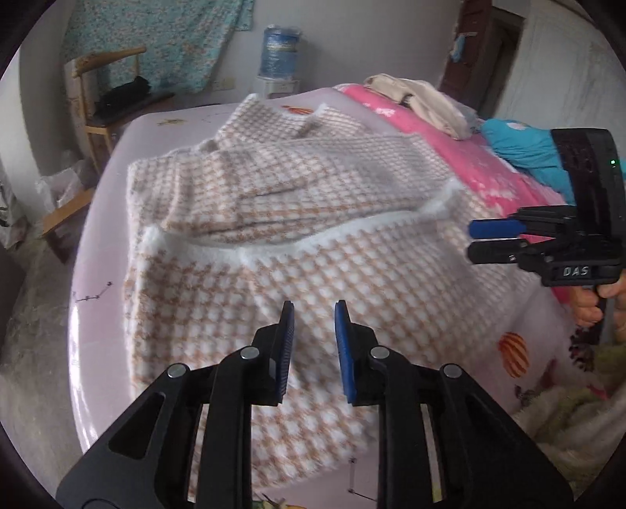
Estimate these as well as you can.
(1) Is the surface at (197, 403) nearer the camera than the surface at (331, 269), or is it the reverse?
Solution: When the surface at (197, 403) and the surface at (331, 269) are compared by distance to the camera, the closer is the surface at (197, 403).
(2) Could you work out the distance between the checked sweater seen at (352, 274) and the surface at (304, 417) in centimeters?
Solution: Measured point to point, the checked sweater seen at (352, 274) and the surface at (304, 417) are 10.8 cm apart.
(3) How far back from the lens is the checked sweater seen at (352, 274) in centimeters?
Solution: The estimated depth of the checked sweater seen at (352, 274) from the camera is 18.0 cm.
